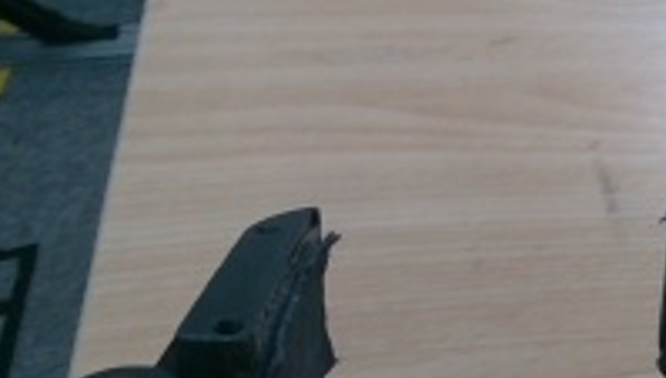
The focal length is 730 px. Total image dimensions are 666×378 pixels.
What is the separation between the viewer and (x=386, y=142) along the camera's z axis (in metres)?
0.23

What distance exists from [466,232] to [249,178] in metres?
0.07

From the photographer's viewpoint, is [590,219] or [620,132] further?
[620,132]

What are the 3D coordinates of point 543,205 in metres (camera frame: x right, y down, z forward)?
(0.063, 0.005, 0.212)

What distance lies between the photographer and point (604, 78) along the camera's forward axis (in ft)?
0.81

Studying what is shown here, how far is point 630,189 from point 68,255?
867mm

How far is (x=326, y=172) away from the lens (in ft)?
0.75

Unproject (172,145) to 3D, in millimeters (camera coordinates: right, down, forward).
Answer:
(-50, -14, 240)

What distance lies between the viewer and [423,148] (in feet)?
0.76

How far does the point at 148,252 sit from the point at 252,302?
0.461 ft

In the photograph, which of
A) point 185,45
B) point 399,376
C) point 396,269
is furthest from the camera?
point 185,45

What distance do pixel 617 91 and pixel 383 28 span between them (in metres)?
0.09

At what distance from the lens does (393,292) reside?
0.20m

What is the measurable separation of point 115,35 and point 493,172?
1.15 meters

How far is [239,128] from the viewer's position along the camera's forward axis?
24.3cm

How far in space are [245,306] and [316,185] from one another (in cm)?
14.7

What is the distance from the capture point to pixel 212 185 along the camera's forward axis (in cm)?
22.7

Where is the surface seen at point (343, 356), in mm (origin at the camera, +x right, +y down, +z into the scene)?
(3, 43, 185)

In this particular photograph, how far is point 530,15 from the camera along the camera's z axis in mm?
273

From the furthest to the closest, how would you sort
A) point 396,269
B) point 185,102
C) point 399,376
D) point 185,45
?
1. point 185,45
2. point 185,102
3. point 396,269
4. point 399,376

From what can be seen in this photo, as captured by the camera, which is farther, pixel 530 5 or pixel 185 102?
pixel 530 5

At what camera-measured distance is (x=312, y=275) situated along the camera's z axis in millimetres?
91

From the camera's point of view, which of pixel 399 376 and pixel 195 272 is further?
pixel 195 272
